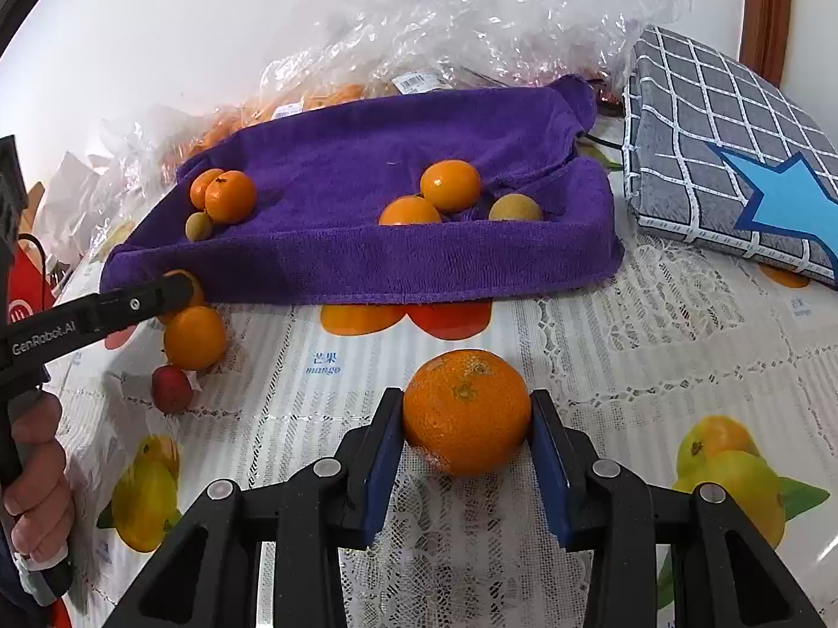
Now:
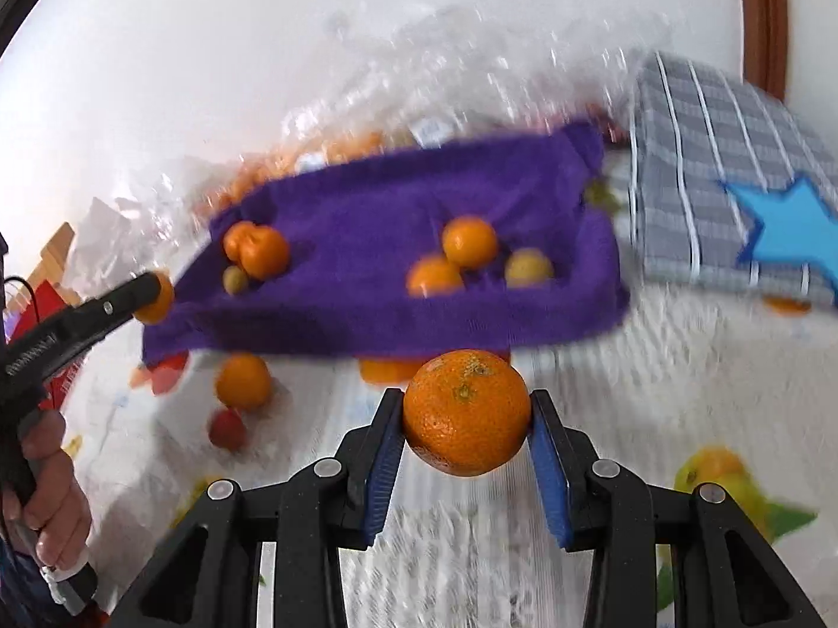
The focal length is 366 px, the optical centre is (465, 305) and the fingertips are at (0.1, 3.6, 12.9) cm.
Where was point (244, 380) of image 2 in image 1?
[199, 336]
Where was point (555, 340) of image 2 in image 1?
[542, 289]
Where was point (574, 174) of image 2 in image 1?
[565, 128]
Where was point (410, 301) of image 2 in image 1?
[383, 244]
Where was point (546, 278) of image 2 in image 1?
[534, 223]
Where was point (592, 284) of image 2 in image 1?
[583, 234]
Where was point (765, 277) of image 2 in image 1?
[766, 247]
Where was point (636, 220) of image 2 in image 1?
[630, 179]
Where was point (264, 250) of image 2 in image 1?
[229, 194]
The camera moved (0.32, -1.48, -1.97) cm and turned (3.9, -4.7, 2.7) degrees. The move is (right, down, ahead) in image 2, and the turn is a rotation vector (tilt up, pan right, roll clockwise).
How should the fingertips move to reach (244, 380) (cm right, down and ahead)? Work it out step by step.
Match in image 1: (199, 336)
Lens distortion: too large to triangulate
Depth: about 17.2 cm
Right of the camera: about -12.2 cm
Down from the camera: about 4.1 cm
From the fingertips = (right, down, depth) - fingertips = (-12.2, 4.1, 17.2) - (0.1, 3.6, 12.9) = (-12.3, 0.5, 4.3) cm
Between the fingers? no
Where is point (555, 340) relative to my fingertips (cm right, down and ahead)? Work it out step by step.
Match in image 1: (542, 289)
Lens distortion: small
With the camera's turn undone = (542, 289) rotated by (-3.9, 4.7, -2.7) degrees = (574, 309)
Parallax in y = 309 - 340 = -31 px
Pixels from centre = 309 - 305 = 4 px
Depth = (focal length * move down - pixels from centre * move ahead) / parallax = (366 * (-1.48) - 4 * (-1.97)) / (-31) = (-541.68 - (-7.88)) / (-31) = -533.8 / (-31) = 17.2 cm
Right of the camera = (x - centre x) * depth / focal length = (555 - 465) * 17.2 / 366 = 4.2 cm
Down from the camera = (y - centre y) * depth / focal length = (340 - 305) * 17.2 / 366 = 1.6 cm
From the fingertips = (right, down, depth) - fingertips = (4.2, 1.6, 17.2) - (0.1, 3.6, 12.9) = (4.1, -2.0, 4.3) cm
Between the fingers? no
